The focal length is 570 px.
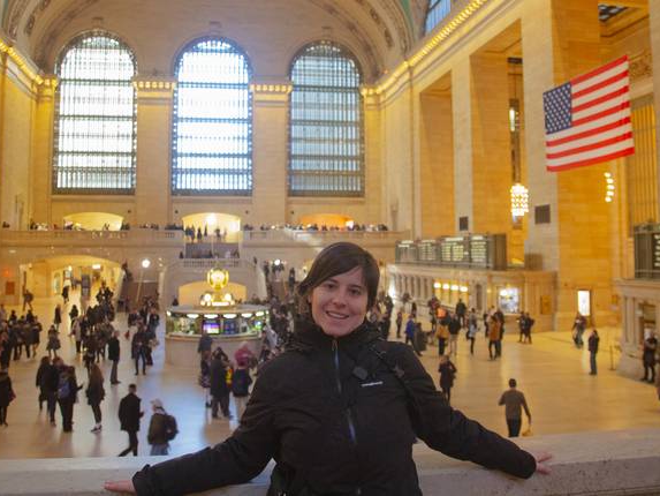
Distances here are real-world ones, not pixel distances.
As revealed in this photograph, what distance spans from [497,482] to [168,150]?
3907 cm

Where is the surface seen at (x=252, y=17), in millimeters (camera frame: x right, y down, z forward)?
(-5322, -15821, 39292)

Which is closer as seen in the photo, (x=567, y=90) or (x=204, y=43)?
(x=567, y=90)

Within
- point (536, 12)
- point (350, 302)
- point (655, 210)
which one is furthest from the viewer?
point (655, 210)

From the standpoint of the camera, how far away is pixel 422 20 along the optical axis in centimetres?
3144

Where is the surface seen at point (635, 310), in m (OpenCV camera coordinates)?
(6.67, 1.37, 12.68)

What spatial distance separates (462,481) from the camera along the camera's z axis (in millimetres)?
1857

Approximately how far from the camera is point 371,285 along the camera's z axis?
1.69 meters

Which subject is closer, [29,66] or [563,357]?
[563,357]

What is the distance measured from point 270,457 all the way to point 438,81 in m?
30.3

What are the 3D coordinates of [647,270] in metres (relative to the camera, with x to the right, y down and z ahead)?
(6.97, 0.49, 12.72)

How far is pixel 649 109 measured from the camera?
24.8 metres

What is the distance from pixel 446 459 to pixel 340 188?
3952cm

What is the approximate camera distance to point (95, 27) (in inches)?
1483

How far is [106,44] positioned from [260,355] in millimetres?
32734

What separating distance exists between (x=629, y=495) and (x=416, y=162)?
31.1 m

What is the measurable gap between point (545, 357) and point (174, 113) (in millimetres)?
31946

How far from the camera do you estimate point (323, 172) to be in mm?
41124

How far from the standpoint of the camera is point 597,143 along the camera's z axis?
49.1ft

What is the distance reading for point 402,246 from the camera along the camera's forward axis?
2991 cm

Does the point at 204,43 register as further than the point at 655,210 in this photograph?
Yes

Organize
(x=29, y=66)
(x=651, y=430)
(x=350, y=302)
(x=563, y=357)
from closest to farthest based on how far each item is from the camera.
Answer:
1. (x=350, y=302)
2. (x=651, y=430)
3. (x=563, y=357)
4. (x=29, y=66)

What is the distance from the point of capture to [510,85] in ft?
113
